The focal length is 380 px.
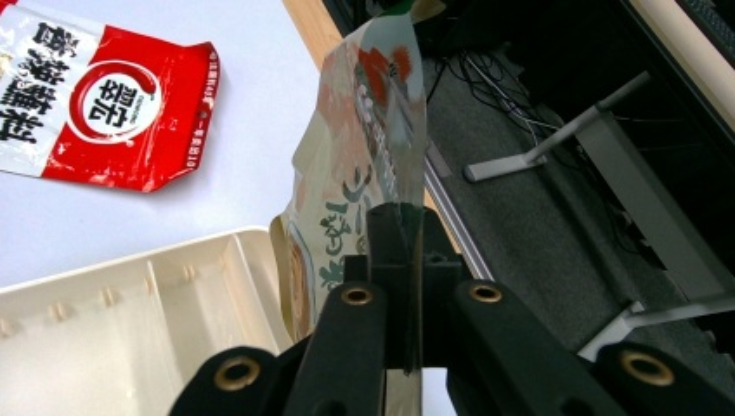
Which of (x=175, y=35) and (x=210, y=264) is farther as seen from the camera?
(x=175, y=35)

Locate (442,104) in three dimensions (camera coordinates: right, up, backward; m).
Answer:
(0.323, 0.438, -1.602)

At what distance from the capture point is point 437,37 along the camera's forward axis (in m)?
1.571

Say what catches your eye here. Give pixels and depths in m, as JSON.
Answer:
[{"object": "packet", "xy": [370, 146], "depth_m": 0.107}, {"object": "tray", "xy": [130, 347], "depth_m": 0.243}]

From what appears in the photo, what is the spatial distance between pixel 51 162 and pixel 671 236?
1.650 meters

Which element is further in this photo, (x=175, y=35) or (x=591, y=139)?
(x=591, y=139)

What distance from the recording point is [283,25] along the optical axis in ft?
1.432

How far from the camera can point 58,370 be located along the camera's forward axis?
224 mm

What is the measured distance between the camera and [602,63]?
1.627 m

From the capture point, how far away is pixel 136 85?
12.48 inches

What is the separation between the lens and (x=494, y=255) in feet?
4.491

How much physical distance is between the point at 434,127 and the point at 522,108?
1.997 ft

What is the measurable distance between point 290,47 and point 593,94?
1.721 metres

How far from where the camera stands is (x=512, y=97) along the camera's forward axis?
1.844m

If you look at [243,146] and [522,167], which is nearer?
[243,146]

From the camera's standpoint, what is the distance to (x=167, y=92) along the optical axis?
0.323m

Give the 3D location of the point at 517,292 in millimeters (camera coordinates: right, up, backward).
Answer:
(537, -300, -1341)

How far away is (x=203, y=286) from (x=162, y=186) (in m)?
0.083
